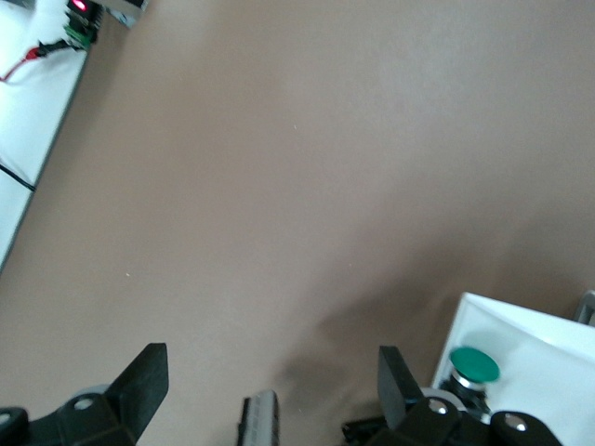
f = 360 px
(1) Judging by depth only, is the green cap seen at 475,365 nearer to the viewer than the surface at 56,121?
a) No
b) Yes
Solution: b) Yes
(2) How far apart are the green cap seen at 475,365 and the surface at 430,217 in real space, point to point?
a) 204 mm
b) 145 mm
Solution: b) 145 mm
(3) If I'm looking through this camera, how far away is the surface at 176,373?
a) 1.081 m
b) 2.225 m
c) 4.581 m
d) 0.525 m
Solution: d) 0.525 m
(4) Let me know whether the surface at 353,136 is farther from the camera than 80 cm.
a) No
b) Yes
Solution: a) No
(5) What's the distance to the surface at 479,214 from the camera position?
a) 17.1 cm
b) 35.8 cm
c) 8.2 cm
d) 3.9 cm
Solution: b) 35.8 cm
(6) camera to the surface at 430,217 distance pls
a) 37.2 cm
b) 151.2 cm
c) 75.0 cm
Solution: a) 37.2 cm
